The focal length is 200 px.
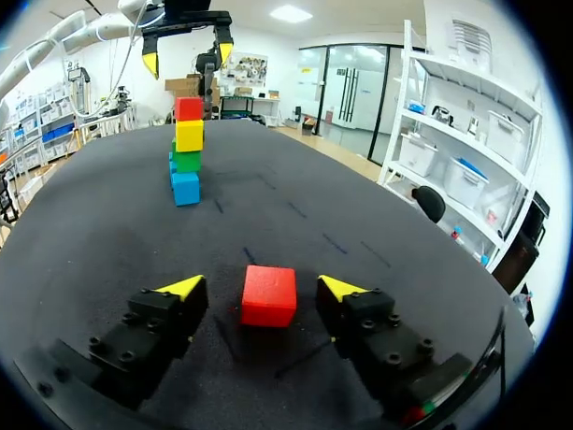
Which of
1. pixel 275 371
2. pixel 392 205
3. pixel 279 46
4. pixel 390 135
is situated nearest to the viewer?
pixel 275 371

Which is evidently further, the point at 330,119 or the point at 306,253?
the point at 330,119

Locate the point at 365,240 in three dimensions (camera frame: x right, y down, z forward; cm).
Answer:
(8.8, 2.8, 20.4)

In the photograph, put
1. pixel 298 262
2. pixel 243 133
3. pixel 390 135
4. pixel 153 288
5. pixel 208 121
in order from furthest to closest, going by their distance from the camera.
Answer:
pixel 390 135
pixel 208 121
pixel 243 133
pixel 298 262
pixel 153 288

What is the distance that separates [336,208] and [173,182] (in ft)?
0.658

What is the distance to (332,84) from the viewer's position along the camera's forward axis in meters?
3.558

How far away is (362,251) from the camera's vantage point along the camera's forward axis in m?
0.188

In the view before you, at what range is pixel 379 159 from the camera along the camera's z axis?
129.25 inches

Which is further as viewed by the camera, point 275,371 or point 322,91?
point 322,91

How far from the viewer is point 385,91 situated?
268.1 cm

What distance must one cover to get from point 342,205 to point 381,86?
372.8cm

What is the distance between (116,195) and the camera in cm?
19.6

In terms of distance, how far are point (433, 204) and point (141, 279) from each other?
3.928 ft

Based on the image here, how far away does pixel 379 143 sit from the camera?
10.413 feet

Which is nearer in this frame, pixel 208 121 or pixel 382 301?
pixel 382 301

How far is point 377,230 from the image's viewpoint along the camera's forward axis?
22.4 centimetres

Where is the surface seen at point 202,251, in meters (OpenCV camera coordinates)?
(-0.071, 0.032, 0.157)

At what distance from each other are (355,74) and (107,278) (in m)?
4.332

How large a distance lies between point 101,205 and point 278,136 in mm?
491

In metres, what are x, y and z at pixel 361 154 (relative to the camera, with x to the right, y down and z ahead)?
(1.486, -1.165, 3.568)

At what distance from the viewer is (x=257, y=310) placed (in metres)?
0.099

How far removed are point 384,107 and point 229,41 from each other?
143.17 inches

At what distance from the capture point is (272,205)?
0.235m
